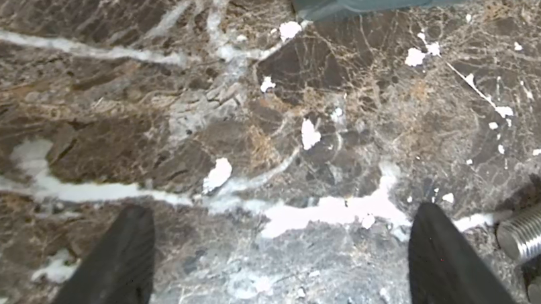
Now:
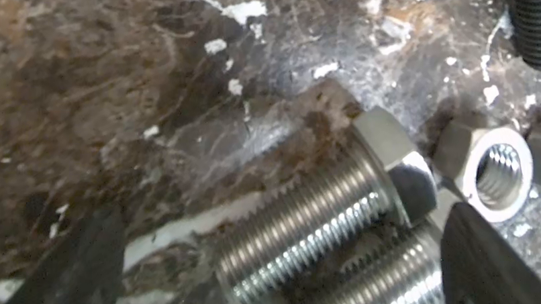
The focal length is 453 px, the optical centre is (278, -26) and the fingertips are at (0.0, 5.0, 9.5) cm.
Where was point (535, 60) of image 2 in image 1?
out of view
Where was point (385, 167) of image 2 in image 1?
out of view
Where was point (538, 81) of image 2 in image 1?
out of view
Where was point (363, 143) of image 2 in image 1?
out of view
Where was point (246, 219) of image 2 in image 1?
[516, 217]
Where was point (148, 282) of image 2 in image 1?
[467, 244]
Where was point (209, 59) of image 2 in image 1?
[491, 131]
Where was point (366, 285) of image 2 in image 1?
out of view
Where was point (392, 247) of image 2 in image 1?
out of view
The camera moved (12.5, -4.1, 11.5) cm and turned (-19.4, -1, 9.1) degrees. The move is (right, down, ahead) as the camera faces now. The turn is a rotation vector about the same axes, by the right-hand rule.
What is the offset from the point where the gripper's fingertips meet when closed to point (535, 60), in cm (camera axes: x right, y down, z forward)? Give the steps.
In image 1: out of view, so can't triangulate
Depth by eye ≈ 13.2 cm
Right of the camera = (x - centre x) · depth / focal length = (535 - 278) · 13.2 / 453 = 7.5 cm
Down from the camera = (y - centre y) · depth / focal length = (60 - (-26)) · 13.2 / 453 = 2.5 cm
Offset = (right, down, depth) - fingertips = (7.5, 2.5, 13.2) - (0.0, 5.0, 9.5) = (7.5, -2.5, 3.7) cm
Between the fingers? no
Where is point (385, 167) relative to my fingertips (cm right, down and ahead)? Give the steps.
In image 1: out of view, so can't triangulate
Depth by eye ≈ 9.8 cm
Right of the camera ≈ 2.3 cm
Down from the camera ≈ 3.9 cm
Offset = (right, down, depth) - fingertips = (2.3, 3.9, 9.8) - (0.0, 5.0, 9.5) = (2.3, -1.1, 0.3) cm
Between the fingers? maybe
